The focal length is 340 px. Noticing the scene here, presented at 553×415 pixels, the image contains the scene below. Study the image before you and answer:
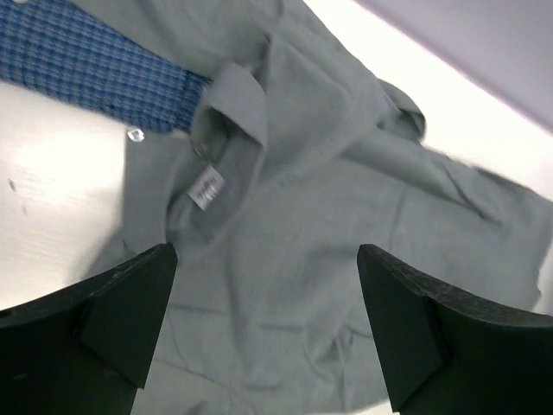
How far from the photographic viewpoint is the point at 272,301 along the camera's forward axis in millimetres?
347

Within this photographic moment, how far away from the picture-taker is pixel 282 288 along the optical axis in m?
0.351

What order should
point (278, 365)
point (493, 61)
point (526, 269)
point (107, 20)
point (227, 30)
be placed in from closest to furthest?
1. point (107, 20)
2. point (227, 30)
3. point (278, 365)
4. point (493, 61)
5. point (526, 269)

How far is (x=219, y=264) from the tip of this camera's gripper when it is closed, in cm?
18.4

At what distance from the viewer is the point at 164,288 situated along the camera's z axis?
135mm

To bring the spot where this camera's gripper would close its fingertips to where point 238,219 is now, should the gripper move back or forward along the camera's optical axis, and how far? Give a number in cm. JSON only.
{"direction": "forward", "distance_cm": 17.9}

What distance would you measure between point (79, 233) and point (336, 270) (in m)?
0.255

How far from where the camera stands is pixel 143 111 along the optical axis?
0.892 feet

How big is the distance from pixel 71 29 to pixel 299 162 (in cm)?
21.1

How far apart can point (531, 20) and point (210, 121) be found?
1.121ft

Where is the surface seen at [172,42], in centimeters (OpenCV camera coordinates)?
(-8.8, -14.0, 27.7)

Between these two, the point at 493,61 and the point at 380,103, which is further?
the point at 493,61

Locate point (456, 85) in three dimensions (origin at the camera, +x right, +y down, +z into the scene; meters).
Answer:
(0.235, -0.168, 0.443)

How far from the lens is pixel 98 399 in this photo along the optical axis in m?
0.087

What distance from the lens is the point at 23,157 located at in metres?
0.259

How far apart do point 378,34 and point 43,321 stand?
1.399 feet

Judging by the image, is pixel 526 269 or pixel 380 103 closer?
pixel 380 103

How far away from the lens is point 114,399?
95 millimetres

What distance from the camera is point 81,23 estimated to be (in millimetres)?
250

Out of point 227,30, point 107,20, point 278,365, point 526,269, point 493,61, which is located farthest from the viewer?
point 526,269

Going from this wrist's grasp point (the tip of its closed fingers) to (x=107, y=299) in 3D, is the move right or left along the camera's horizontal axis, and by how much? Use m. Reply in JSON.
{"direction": "left", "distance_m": 0.041}

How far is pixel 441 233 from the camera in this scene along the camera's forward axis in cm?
43.9

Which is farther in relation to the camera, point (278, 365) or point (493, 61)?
point (493, 61)

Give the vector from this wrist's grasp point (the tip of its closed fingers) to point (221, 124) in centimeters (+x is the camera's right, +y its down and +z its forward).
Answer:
(-4.5, -9.4, 14.8)

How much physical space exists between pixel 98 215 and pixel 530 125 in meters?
0.598

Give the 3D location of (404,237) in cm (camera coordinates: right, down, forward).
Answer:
(15.5, 3.1, 41.5)

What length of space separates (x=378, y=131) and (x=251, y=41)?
163 mm
